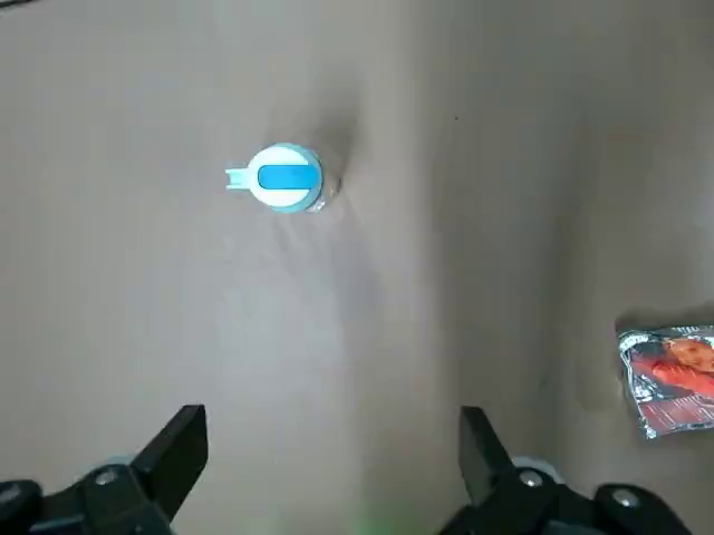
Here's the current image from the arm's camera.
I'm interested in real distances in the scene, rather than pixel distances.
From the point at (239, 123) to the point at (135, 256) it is 23.6 cm.
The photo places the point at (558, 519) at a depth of 8.9 cm.
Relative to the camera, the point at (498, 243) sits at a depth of 59.5 cm.
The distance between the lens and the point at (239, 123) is 56.9 cm.
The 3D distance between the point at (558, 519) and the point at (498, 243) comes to 53.5 cm.
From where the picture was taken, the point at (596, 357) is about 62.3 cm away.
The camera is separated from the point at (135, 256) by 60.2 cm.
